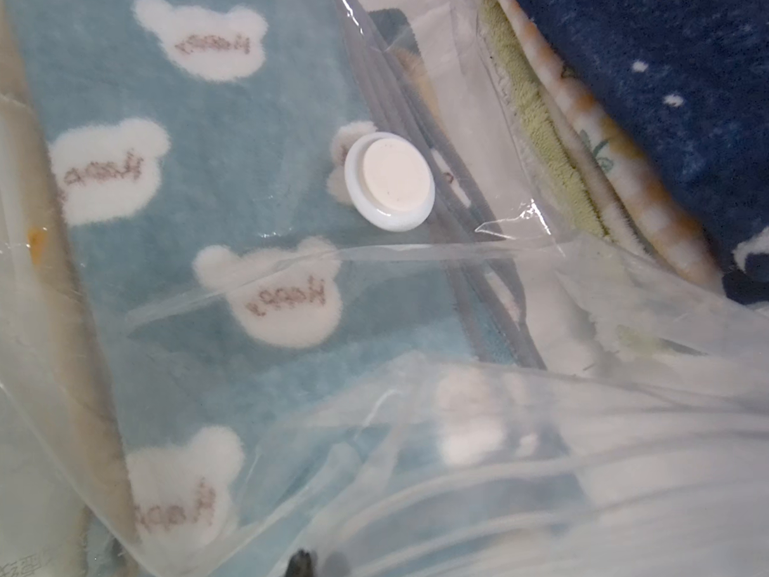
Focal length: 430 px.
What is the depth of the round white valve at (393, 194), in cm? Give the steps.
Physical size ≈ 4.5 cm
Edges: (374, 133), (404, 230)
Apparent size = sqrt((404 - 374)^2 + (230 - 133)^2) = 102 px
Distance = focal length * physical size / apparent size = 430 * 4.5 / 102 = 19.0 cm
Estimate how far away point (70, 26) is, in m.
0.173
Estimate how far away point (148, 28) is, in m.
0.175
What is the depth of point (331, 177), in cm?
17.9
